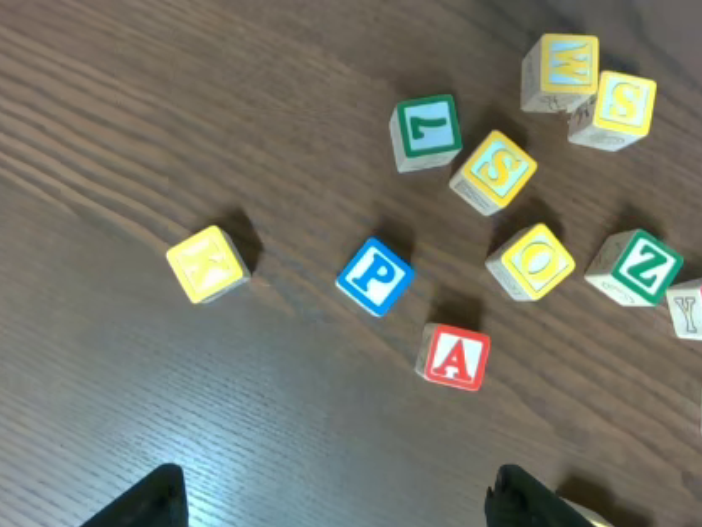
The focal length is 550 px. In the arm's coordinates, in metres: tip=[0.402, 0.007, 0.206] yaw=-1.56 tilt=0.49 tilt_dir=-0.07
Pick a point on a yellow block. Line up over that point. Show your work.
Yellow block: pixel (627, 91)
Spot straight below the gripper: (315, 374)
Offset right in the image ≈ 0.159 m
Offset up in the image ≈ 0.149 m
Image right, in the arm's axes = (cos(yaw), sin(yaw)) = (cos(-1.56), sin(-1.56)) = (0.011, -1.000)
Image up, in the arm's axes = (-sin(yaw), cos(yaw)) = (1.000, 0.011)
Move = offset right × image right + offset up × image up = 0.159 × (0.011, -1.000) + 0.149 × (1.000, 0.011) = (0.151, -0.157) m
New position = tip + move = (0.402, 0.007) + (0.151, -0.157) = (0.553, -0.150) m
Length of the move = √(0.151² + (-0.157)²) = 0.218 m
Already lined up (within 0.02 m)? 0.218 ≥ 0.02, so no
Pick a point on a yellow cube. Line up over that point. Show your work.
Yellow cube: pixel (489, 182)
Spot straight below the gripper: (315, 374)
Offset right in the image ≈ 0.087 m
Offset up in the image ≈ 0.101 m
Image right, in the arm's axes = (cos(yaw), sin(yaw)) = (cos(-1.56), sin(-1.56)) = (0.011, -1.000)
Image up, in the arm's axes = (-sin(yaw), cos(yaw)) = (1.000, 0.011)
Move = offset right × image right + offset up × image up = 0.087 × (0.011, -1.000) + 0.101 × (1.000, 0.011) = (0.102, -0.086) m
New position = tip + move = (0.402, 0.007) + (0.102, -0.086) = (0.504, -0.079) m
Length of the move = √(0.102² + (-0.086)²) = 0.133 m
Already lined up (within 0.02 m)? 0.133 ≥ 0.02, so no
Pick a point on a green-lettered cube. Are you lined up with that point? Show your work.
Green-lettered cube: pixel (635, 266)
Spot straight below the gripper: (315, 374)
Offset right in the image ≈ 0.164 m
Offset up in the image ≈ 0.059 m
Image right, in the arm's axes = (cos(yaw), sin(yaw)) = (cos(-1.56), sin(-1.56)) = (0.011, -1.000)
Image up, in the arm's axes = (-sin(yaw), cos(yaw)) = (1.000, 0.011)
Move = offset right × image right + offset up × image up = 0.164 × (0.011, -1.000) + 0.059 × (1.000, 0.011) = (0.061, -0.163) m
New position = tip + move = (0.402, 0.007) + (0.061, -0.163) = (0.463, -0.156) m
Length of the move = √(0.061² + (-0.163)²) = 0.174 m
Lined up (within 0.02 m)? 0.174 ≥ 0.02, so no
